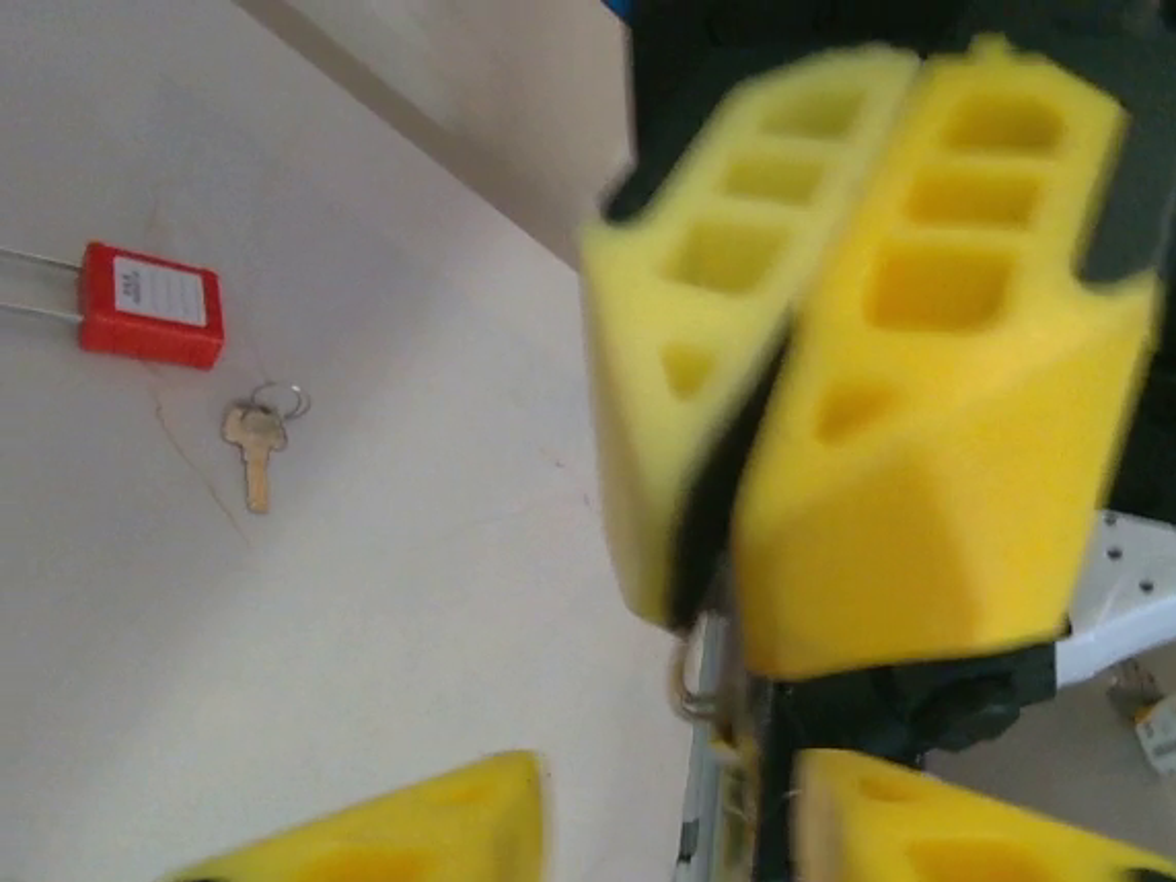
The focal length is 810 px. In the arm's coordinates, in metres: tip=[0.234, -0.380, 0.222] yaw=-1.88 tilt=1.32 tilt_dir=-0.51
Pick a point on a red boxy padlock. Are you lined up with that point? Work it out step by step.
Red boxy padlock: pixel (147, 305)
Where the gripper would land, going straight down: (672, 793)
Error right in the picture ≈ -0.113 m
Error up in the picture ≈ 0.222 m
Picture right, in the arm's axes = (cos(yaw), sin(yaw)) = (cos(-1.88), sin(-1.88)) = (-0.304, -0.953)
Picture up, in the arm's axes = (-sin(yaw), cos(yaw)) = (0.953, -0.304)
Move = error right × picture right + error up × picture up = -0.113 × (-0.304, -0.953) + 0.222 × (0.953, -0.304) = (0.246, 0.040) m
New position = tip + move = (0.234, -0.380) + (0.246, 0.040) = (0.480, -0.340) m
Length of the move = √(0.246² + 0.040²) = 0.249 m
Lined up (within 0.02 m)? 0.249 ≥ 0.02, so no
